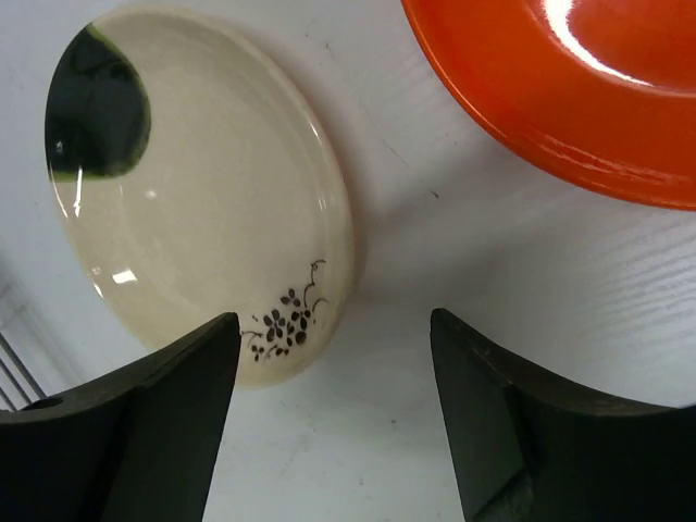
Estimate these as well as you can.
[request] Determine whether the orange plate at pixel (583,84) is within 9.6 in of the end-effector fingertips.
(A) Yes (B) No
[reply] A
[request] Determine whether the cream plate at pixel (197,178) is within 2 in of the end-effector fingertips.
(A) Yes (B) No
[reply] B
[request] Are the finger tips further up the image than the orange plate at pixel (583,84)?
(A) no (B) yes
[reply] A
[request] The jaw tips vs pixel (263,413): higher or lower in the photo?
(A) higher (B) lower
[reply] A
